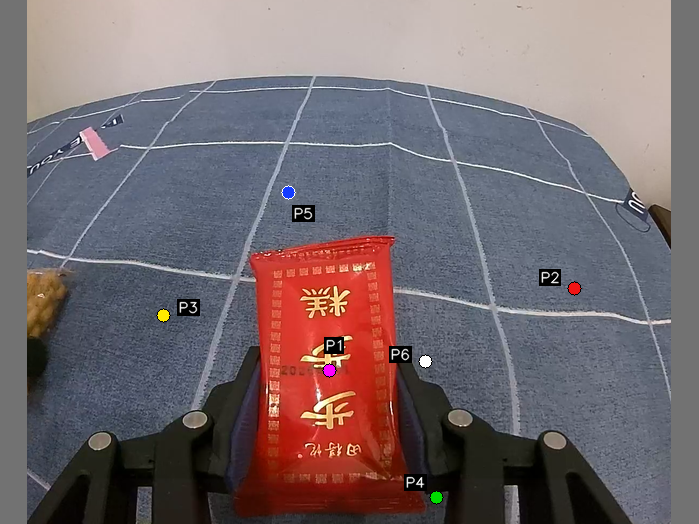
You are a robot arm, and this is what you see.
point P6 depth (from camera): 13 cm
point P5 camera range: 19 cm
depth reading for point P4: 9 cm
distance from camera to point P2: 16 cm
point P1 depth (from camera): 10 cm
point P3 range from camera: 13 cm
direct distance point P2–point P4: 13 cm
